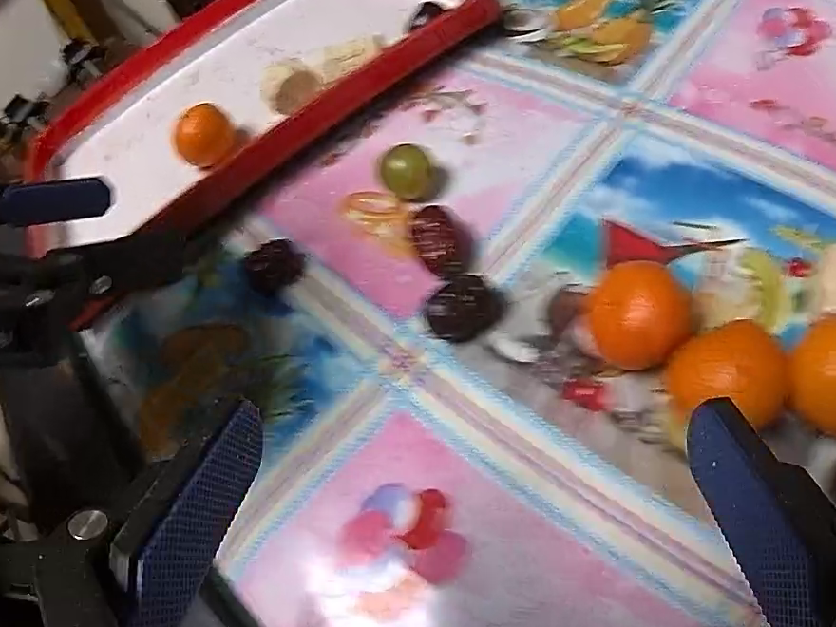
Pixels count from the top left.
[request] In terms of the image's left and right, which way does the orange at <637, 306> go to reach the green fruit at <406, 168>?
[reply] Left
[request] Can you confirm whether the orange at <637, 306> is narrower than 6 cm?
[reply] Yep
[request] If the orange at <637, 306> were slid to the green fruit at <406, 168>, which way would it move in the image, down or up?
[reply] Up
